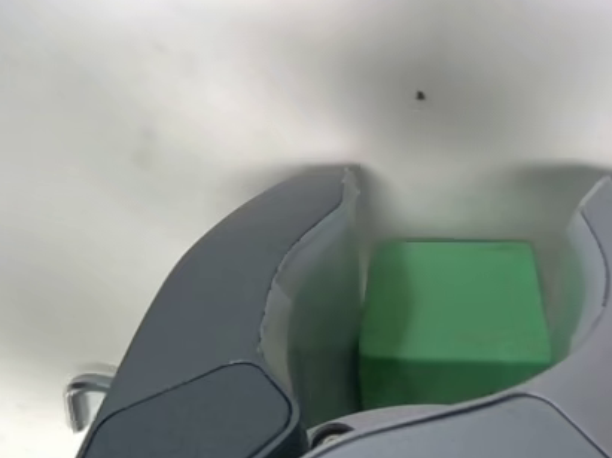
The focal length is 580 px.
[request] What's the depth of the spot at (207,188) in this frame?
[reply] Looks like 15.8 cm.
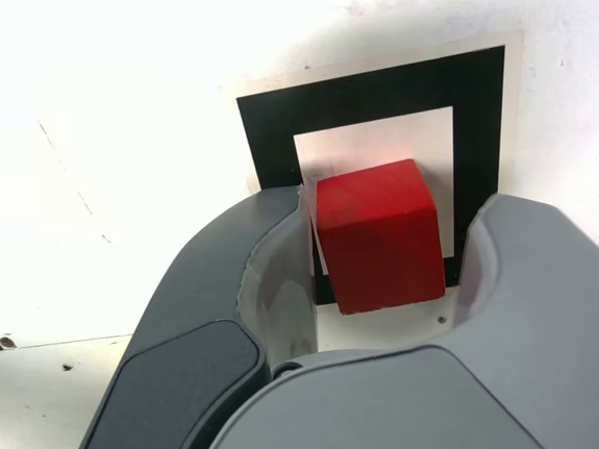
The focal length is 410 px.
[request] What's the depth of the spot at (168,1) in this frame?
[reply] Looks like 13.7 cm.
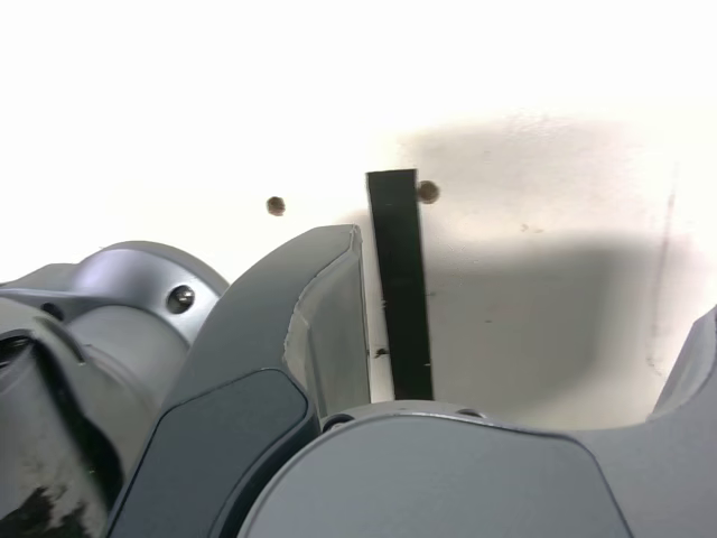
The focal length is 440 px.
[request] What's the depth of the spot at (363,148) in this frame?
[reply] Looks like 17.2 cm.
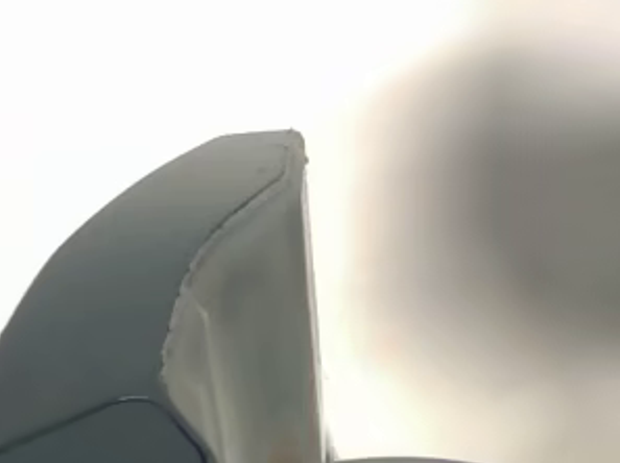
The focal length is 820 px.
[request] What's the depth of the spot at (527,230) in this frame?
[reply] Looks like 25.6 cm.
